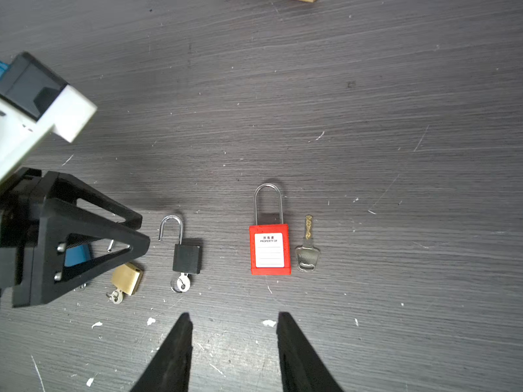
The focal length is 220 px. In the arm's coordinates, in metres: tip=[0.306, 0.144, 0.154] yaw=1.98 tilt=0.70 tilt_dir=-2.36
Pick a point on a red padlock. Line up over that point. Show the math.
Red padlock: pixel (270, 253)
Going straight down, the gripper lands at: (273, 274)
Error right in the picture ≈ 0.000 m
Error up in the picture ≈ 0.022 m
Picture right, in the arm's axes = (cos(yaw), sin(yaw)) = (cos(1.98), sin(1.98)) = (-0.398, 0.917)
Picture up, in the arm's axes = (-sin(yaw), cos(yaw)) = (-0.917, -0.398)
Move = error right × picture right + error up × picture up = 0.000 × (-0.398, 0.917) + 0.022 × (-0.917, -0.398) = (-0.020, -0.009) m
Target = tip + move = (0.306, 0.144) + (-0.020, -0.009) = (0.286, 0.135) m
Distance to move = √((-0.020)² + (-0.009)²) = 0.022 m
Already lined up (within 0.02 m)? 0.022 ≥ 0.02, so no
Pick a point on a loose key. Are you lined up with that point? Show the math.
Loose key: pixel (308, 253)
Going straight down, the gripper lands at: (273, 274)
Error right in the picture ≈ 0.036 m
Error up in the picture ≈ 0.021 m
Picture right, in the arm's axes = (cos(yaw), sin(yaw)) = (cos(1.98), sin(1.98)) = (-0.398, 0.917)
Picture up, in the arm's axes = (-sin(yaw), cos(yaw)) = (-0.917, -0.398)
Move = error right × picture right + error up × picture up = 0.036 × (-0.398, 0.917) + 0.021 × (-0.917, -0.398) = (-0.034, 0.025) m
Target = tip + move = (0.306, 0.144) + (-0.034, 0.025) = (0.272, 0.169) m
Distance to move = √((-0.034)² + 0.025²) = 0.042 m
Lined up (within 0.02 m)? 0.042 ≥ 0.02, so no
